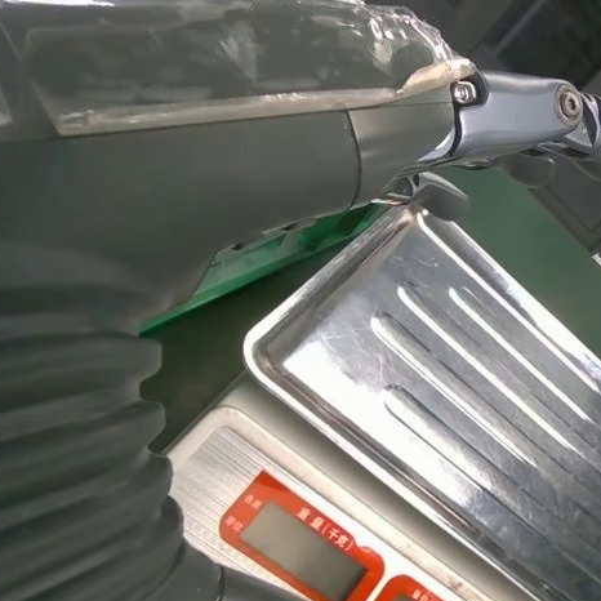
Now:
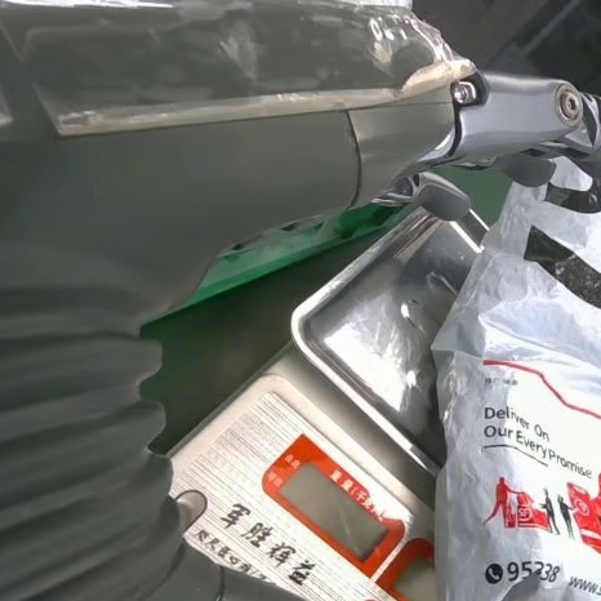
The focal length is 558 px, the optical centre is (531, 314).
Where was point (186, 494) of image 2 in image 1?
hidden
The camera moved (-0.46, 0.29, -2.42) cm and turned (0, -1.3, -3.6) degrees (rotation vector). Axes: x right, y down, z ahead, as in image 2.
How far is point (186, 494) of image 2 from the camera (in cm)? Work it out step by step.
Match in image 1: hidden, so can't triangulate
Estimated depth: about 23.1 cm
